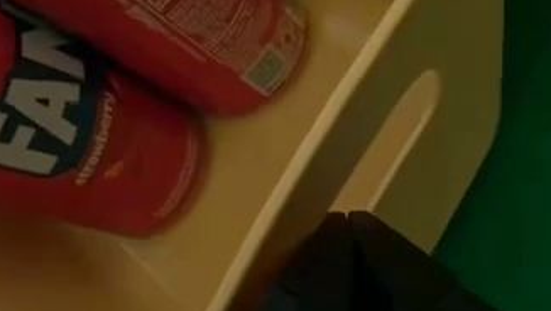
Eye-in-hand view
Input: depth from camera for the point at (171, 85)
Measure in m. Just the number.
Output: 0.204
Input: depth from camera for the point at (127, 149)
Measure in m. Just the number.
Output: 0.195
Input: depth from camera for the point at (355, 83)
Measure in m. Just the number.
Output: 0.090
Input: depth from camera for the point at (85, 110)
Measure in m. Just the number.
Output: 0.179
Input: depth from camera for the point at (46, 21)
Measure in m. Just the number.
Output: 0.173
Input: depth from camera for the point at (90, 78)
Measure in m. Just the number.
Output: 0.182
